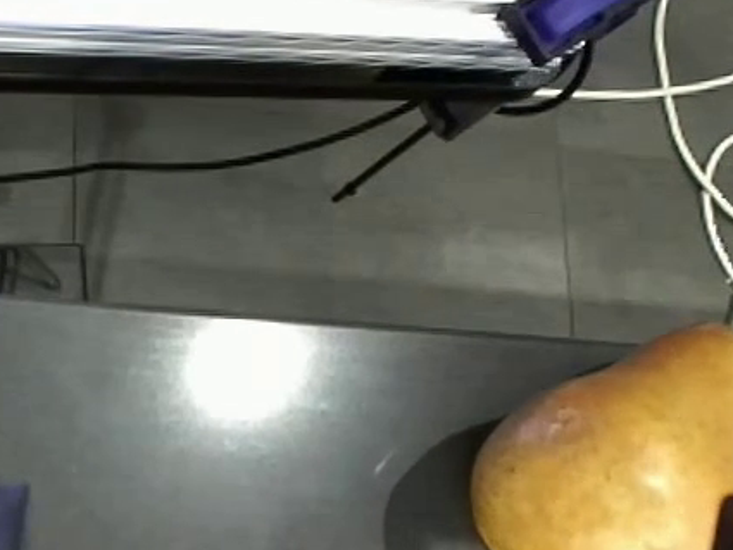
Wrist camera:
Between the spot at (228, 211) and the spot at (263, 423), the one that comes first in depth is the spot at (263, 423).
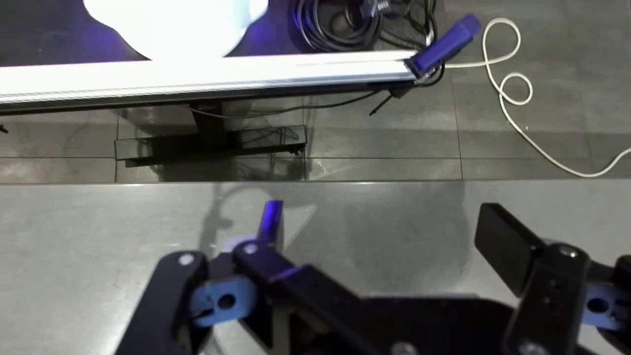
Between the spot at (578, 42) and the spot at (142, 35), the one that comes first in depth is the spot at (142, 35).
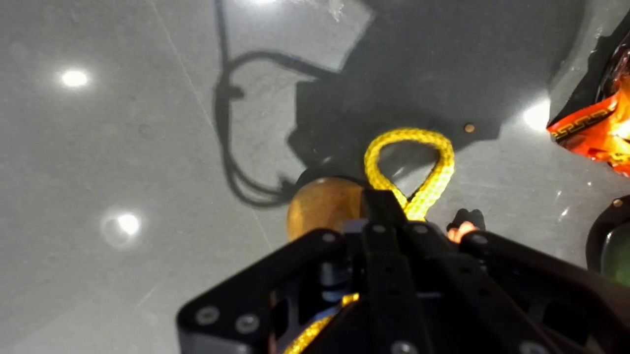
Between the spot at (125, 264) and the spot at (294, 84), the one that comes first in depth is the spot at (294, 84).
